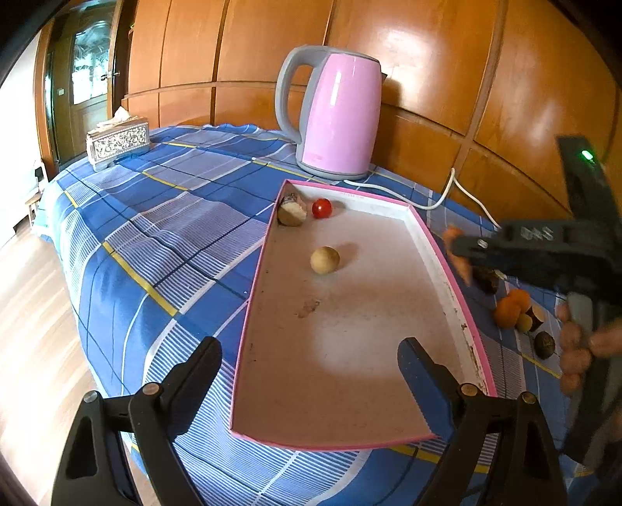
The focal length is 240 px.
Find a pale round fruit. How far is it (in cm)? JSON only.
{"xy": [325, 259], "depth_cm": 20.8}
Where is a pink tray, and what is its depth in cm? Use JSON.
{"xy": [320, 382], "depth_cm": 14.9}
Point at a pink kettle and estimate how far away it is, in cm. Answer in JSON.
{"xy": [340, 113], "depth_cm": 32.0}
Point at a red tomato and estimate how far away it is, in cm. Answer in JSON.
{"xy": [322, 208], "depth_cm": 28.2}
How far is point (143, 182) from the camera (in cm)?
32.4
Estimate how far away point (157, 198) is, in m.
0.288
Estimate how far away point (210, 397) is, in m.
0.136
